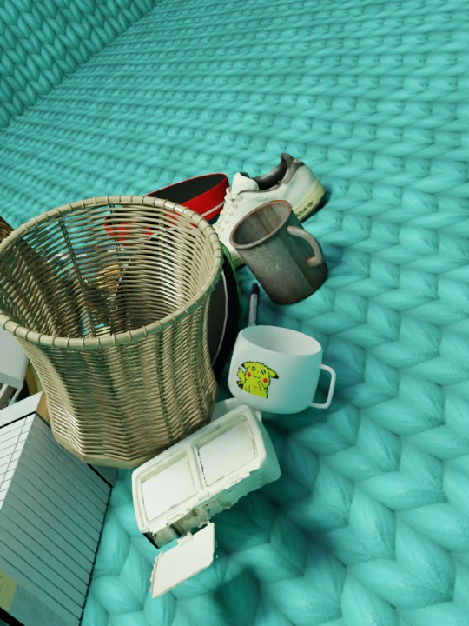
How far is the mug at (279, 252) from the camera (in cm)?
100.5
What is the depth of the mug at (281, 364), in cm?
83.8
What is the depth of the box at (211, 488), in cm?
73.0
